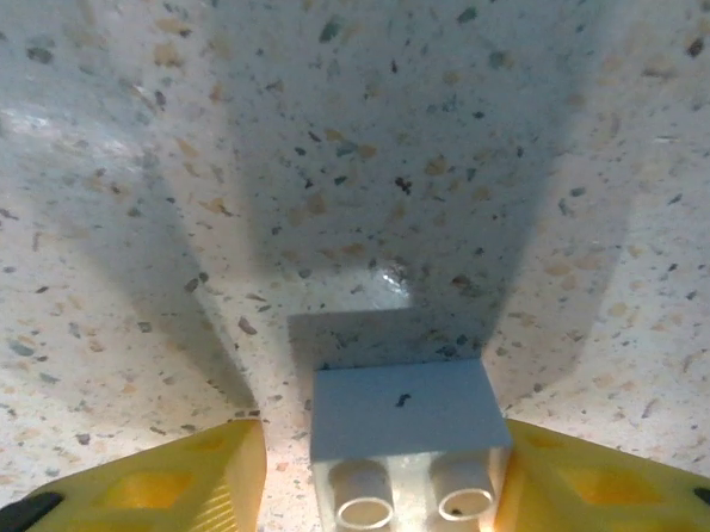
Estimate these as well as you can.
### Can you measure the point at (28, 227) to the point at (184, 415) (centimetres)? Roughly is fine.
4 cm

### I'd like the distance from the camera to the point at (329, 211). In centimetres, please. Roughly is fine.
7 cm

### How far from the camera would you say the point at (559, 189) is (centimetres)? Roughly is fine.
7 cm

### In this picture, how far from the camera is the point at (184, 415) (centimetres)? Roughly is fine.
9 cm

